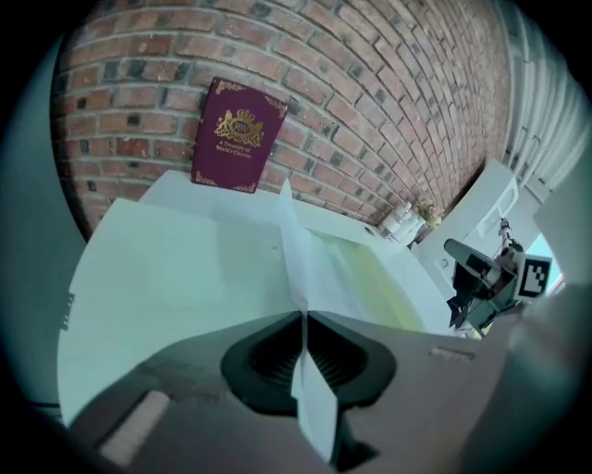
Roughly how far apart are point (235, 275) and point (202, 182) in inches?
9.38

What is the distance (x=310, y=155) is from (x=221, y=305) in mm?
394

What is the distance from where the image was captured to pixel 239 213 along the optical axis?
0.27 m

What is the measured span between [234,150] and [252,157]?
41 millimetres

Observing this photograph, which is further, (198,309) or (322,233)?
(322,233)

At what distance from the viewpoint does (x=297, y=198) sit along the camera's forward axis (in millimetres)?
447

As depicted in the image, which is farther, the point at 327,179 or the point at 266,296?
the point at 327,179

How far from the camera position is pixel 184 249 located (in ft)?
0.53

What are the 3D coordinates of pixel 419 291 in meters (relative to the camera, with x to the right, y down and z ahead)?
(0.482, 0.209, 0.440)

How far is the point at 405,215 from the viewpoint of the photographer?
53.0 cm

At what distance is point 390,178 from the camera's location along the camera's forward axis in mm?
493

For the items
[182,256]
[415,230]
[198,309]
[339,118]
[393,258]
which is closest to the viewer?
[198,309]

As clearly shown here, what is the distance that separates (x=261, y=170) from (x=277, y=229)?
0.14 meters

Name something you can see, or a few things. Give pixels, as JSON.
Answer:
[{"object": "sheet", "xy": [304, 259]}]

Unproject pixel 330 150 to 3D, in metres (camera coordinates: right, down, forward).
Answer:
(0.087, -0.255, 0.353)

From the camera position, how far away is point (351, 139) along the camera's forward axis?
0.34m

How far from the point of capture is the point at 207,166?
0.24 metres

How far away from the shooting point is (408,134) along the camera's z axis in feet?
1.15
